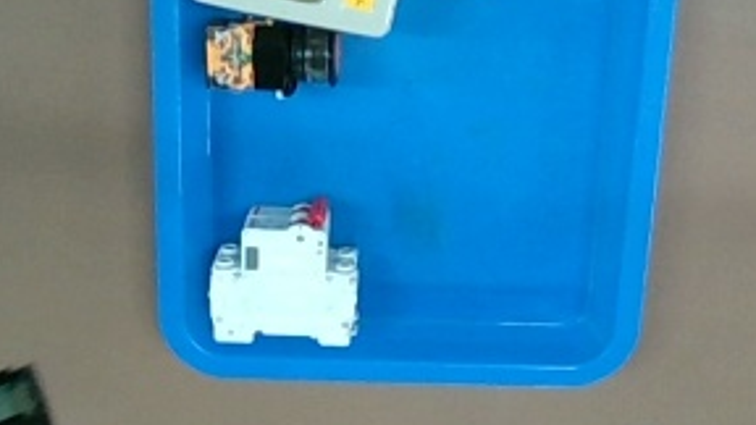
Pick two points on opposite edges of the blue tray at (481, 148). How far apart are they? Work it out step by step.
True size ~ 26.2 cm
Opposite edges: (153, 59), (667, 80)
Size in pixels = sqrt((667 - 153)**2 + (80 - 59)**2) = 514 px
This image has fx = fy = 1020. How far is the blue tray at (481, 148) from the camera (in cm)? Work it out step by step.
Depth = focal length * true size / size in pixels = 1020 * 26.2 / 514 = 52.0 cm
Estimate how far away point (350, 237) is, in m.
0.574
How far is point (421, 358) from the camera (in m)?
0.569
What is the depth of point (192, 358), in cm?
55.6
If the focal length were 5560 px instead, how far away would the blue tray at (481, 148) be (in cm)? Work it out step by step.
Depth = focal length * true size / size in pixels = 5560 * 26.2 / 514 = 283.4 cm
